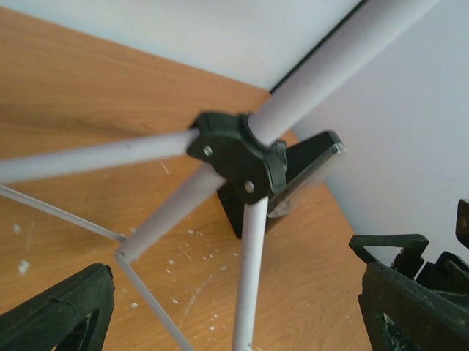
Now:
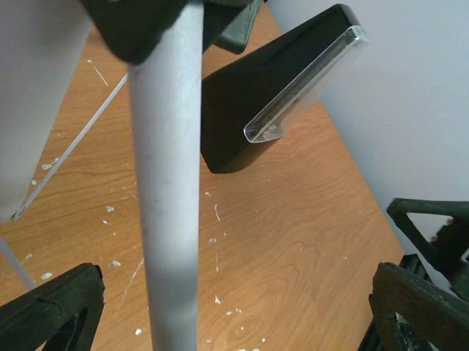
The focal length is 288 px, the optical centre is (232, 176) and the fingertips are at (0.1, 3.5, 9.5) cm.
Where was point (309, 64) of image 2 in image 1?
[309, 165]
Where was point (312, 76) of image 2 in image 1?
[311, 172]
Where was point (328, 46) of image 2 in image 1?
[320, 155]
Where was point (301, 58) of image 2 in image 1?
[304, 160]
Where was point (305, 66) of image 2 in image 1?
[306, 166]
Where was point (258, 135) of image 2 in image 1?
[273, 211]
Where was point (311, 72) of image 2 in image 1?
[311, 170]
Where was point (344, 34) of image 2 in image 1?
[330, 148]
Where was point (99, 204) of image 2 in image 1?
[164, 258]
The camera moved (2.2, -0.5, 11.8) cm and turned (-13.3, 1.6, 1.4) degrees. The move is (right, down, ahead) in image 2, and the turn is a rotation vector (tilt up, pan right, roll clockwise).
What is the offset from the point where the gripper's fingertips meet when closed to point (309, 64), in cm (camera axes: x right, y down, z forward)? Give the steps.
In image 1: (309, 165)
Lens distortion: small
With the camera's turn undone = (309, 165) rotated by (13.3, -1.6, -1.4) degrees = (302, 95)
Disparity in y = 95 − 64 = 31 px
Pixels from centre = 95 − 176 = -81 px
Depth = (focal length × move down − pixels from centre × move ahead) ÷ disparity = (288 × (-0.5) − (-81) × 11.8) ÷ 31 = (-144 − (-955.8)) ÷ 31 = 811.8 ÷ 31 = 26.2 cm
Right of the camera = (x − centre x) × depth ÷ focal length = (309 − 232) × 26.2 ÷ 288 = 7.0 cm
Down from the camera = (y − centre y) × depth ÷ focal length = (64 − 176) × 26.2 ÷ 288 = -10.2 cm
From the fingertips = (right, down, depth) − fingertips = (7.0, -10.2, 26.2) − (0.1, 3.5, 9.5) = (6.9, -13.7, 16.7) cm
Between the fingers? no
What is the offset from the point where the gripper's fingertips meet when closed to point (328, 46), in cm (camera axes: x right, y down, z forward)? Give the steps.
In image 1: (320, 155)
Lens distortion: small
With the camera's turn undone = (320, 155) rotated by (13.3, -1.6, -1.4) degrees = (314, 84)
Disparity in y = 84 − 46 = 38 px
Pixels from centre = 84 − 176 = -92 px
Depth = (focal length × move down − pixels from centre × move ahead) ÷ disparity = (288 × (-0.5) − (-92) × 11.8) ÷ 38 = (-144 − (-1085.6)) ÷ 38 = 941.6 ÷ 38 = 24.8 cm
Right of the camera ≈ 8.4 cm
Down from the camera ≈ -11.4 cm
From the fingertips = (right, down, depth) − fingertips = (8.4, -11.4, 24.8) − (0.1, 3.5, 9.5) = (8.3, -14.9, 15.3) cm
Between the fingers? no
